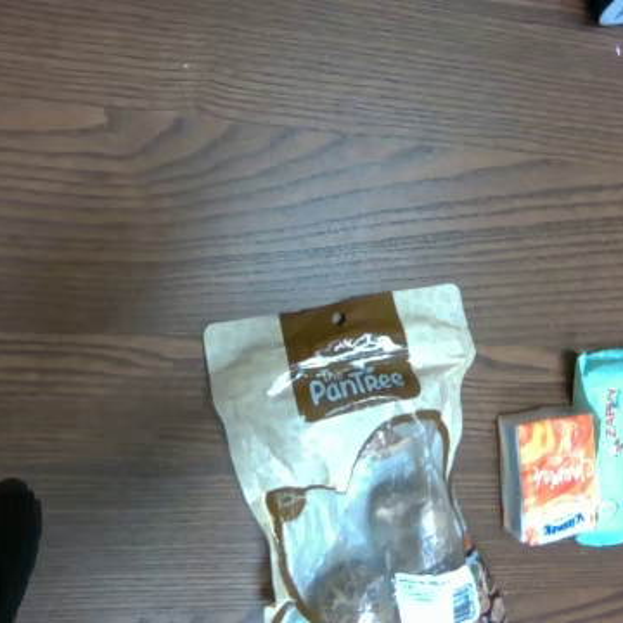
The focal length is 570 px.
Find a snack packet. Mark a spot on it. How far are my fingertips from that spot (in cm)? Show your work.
Where the fingertips would meet: pixel (321, 511), depth: about 9.5 cm
Snack packet: pixel (334, 374), depth: about 31.0 cm
Ahead = object depth - fingertip depth = 31.0 - 9.5 = 21.5 cm
Right of the fingertips: about 0.5 cm
Down from the fingertips: about 0.0 cm
Total distance = sqrt(ahead^2 + right^2 + down^2) = sqrt(21.5^2 + 0.5^2 + 0.0^2) = 21.5 cm
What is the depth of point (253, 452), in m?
0.31
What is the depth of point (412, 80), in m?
0.33
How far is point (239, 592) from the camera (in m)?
0.33
